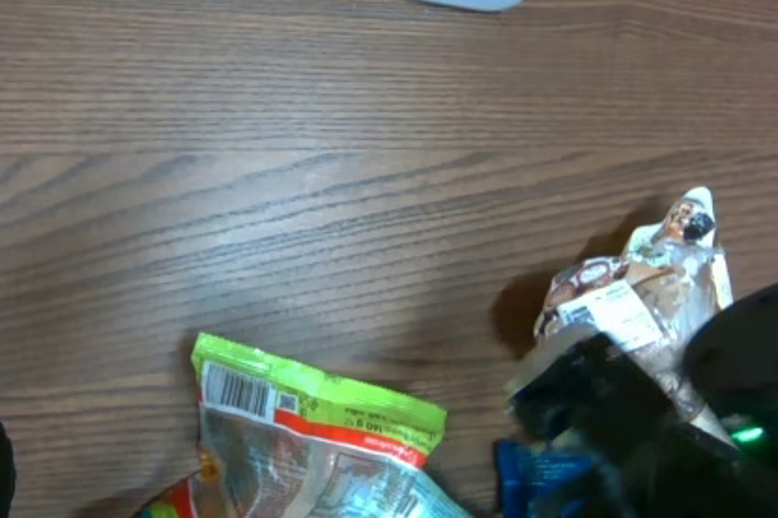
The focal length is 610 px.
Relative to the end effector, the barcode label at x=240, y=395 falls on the left.
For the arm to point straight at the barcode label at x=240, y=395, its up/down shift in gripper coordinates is 12.7 cm down.
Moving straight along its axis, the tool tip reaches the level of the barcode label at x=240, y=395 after 16.3 cm.
